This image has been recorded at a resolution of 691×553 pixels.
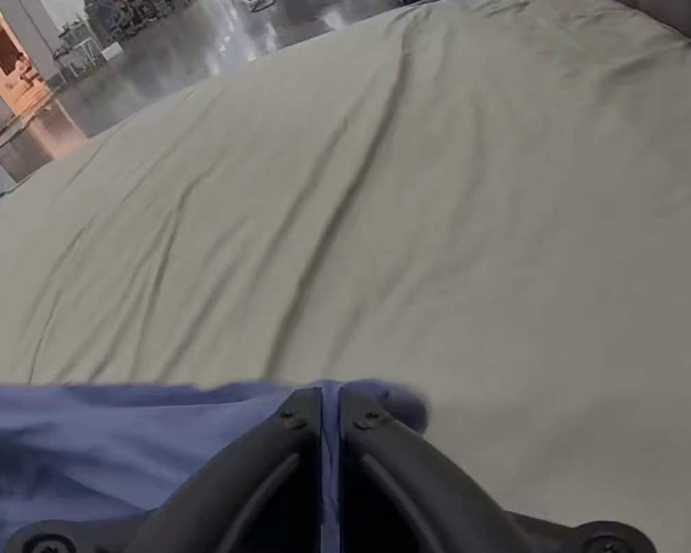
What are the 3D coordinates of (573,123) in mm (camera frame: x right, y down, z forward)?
(273, -173, 392)

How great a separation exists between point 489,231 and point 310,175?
0.766 feet

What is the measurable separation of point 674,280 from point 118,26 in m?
7.12

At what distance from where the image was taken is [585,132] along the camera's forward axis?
0.38m

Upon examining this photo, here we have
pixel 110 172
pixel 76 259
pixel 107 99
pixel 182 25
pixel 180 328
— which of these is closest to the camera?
pixel 180 328

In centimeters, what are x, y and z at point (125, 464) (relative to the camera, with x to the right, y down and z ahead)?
(-15.0, 13.6, 22.8)

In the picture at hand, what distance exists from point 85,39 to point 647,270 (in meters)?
7.25

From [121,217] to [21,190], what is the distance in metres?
0.73

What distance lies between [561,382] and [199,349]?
0.32 metres

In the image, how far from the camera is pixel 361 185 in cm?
43.6

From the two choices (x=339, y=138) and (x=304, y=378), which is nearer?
(x=304, y=378)

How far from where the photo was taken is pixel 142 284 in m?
0.45

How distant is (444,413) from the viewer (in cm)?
27.1

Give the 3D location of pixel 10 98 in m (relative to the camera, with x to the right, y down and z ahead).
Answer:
(-6.272, -3.144, 4.998)

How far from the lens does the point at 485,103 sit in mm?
460

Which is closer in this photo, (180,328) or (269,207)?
(180,328)

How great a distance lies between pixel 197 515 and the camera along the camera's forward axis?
63mm

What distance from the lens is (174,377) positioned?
0.35 meters

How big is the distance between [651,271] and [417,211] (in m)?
0.23

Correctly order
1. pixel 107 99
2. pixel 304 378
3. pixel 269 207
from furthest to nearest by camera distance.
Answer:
pixel 107 99 > pixel 269 207 > pixel 304 378

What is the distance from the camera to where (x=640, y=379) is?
9.11 inches

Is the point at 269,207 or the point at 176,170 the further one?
the point at 176,170

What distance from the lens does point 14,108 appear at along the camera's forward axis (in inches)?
200.29
